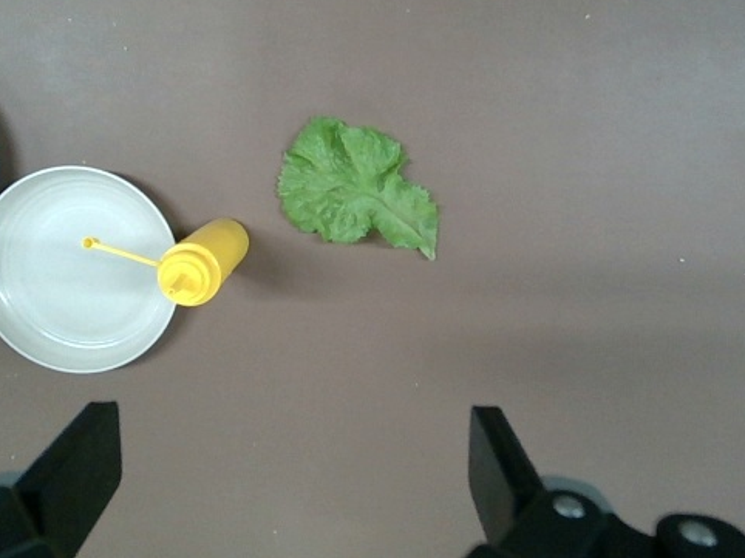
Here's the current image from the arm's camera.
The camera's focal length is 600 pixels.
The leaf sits 39.9 cm from the gripper's fingertips.
